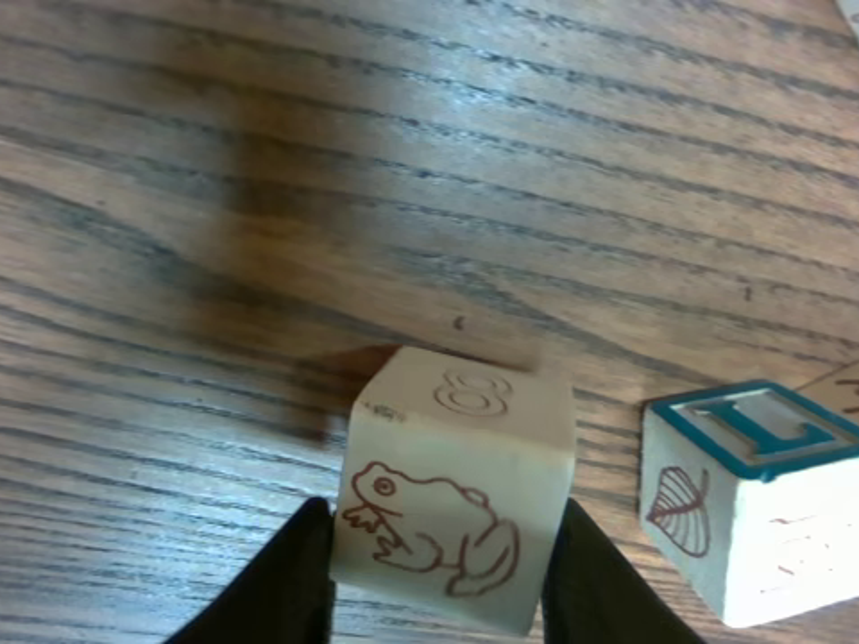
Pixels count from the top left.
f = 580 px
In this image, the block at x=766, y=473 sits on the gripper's right.
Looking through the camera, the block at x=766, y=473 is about 0.09 m away.
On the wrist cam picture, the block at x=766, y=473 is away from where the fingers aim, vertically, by 0.01 m up.
